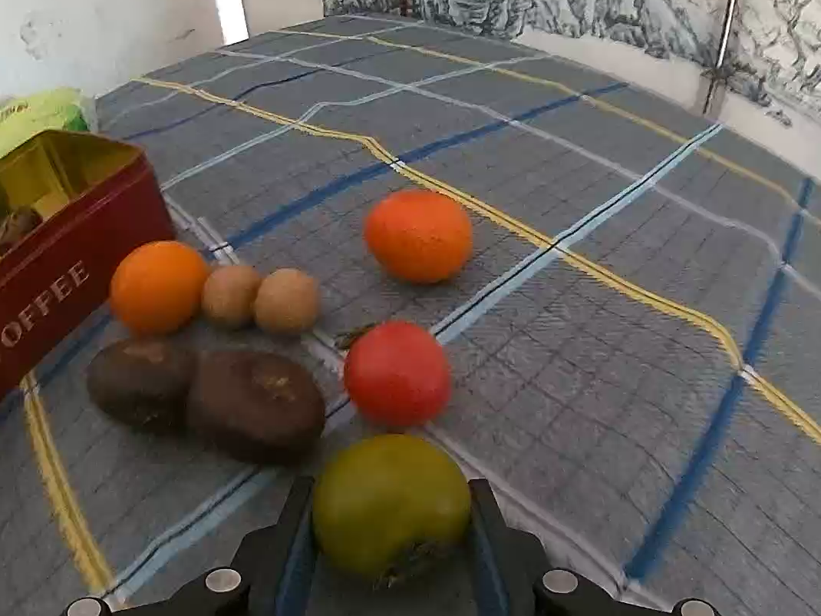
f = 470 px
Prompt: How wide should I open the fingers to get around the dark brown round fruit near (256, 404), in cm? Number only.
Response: 3.9

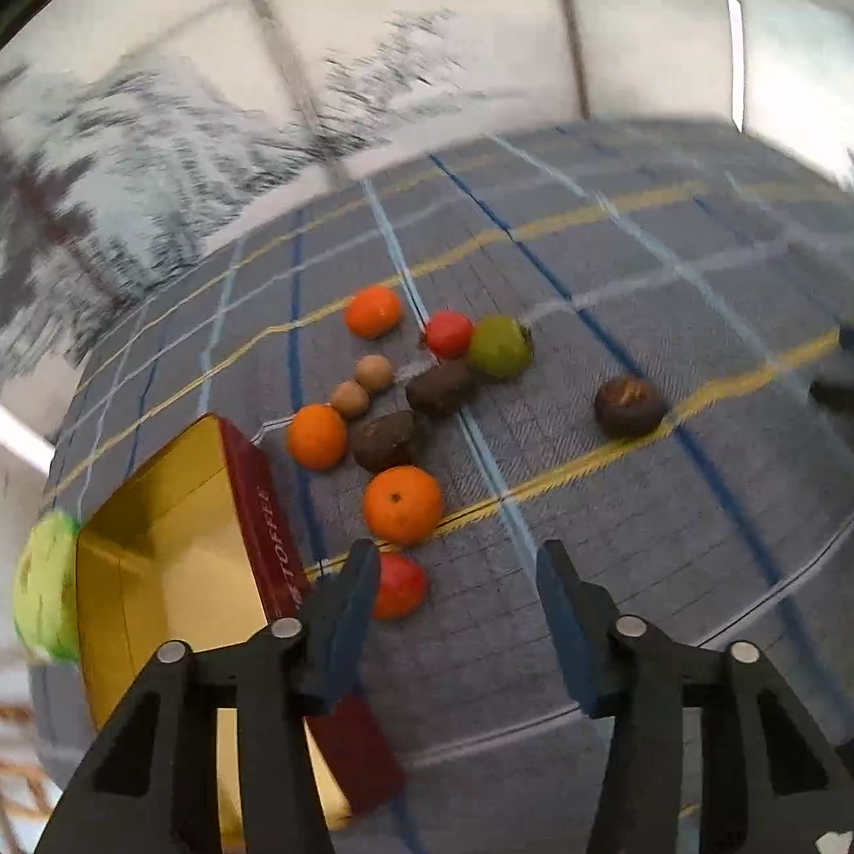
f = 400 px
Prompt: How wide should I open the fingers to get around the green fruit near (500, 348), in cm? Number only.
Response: 3.5

